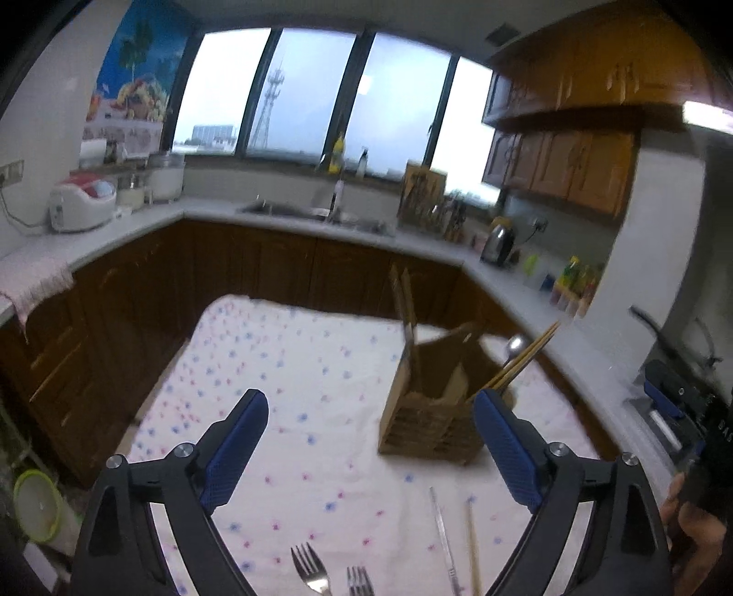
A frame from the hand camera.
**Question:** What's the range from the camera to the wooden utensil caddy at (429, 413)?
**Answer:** 31.4 centimetres

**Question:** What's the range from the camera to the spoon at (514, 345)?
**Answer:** 35.9 centimetres

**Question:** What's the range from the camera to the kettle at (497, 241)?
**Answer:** 143.0 centimetres

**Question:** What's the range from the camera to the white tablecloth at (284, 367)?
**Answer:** 47.5 centimetres

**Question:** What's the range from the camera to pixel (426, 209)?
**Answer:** 165.7 centimetres

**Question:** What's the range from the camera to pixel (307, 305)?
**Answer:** 141.7 centimetres

